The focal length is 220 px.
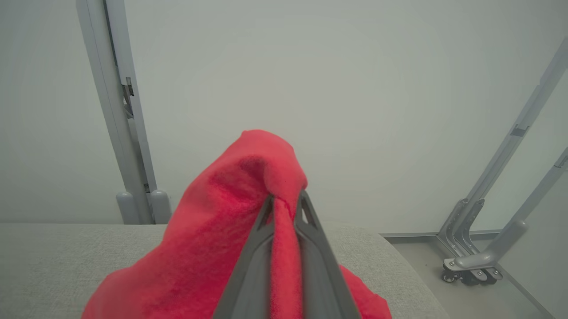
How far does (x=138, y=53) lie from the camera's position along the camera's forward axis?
0.384 m

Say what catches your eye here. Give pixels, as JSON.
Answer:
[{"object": "red garment", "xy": [213, 231]}]

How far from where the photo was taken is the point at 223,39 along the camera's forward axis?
38.8cm

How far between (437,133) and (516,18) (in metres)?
0.278

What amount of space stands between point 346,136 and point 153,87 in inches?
16.52

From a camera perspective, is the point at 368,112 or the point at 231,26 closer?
the point at 231,26

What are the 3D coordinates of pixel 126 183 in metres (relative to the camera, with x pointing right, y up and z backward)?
(-0.360, -0.057, -0.499)

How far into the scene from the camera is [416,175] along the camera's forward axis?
59.4cm

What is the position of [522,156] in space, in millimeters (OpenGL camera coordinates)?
(678, 7, -575)

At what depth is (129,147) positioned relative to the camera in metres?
0.464

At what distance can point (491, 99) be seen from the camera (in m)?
0.504

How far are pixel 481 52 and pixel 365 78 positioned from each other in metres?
0.262

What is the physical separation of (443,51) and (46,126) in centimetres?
81.2

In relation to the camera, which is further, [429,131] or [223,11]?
[429,131]

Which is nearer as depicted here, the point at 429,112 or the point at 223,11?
the point at 223,11

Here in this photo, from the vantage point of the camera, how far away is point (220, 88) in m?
0.430

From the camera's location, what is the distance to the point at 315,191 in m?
0.581

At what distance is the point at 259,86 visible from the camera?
43.5cm
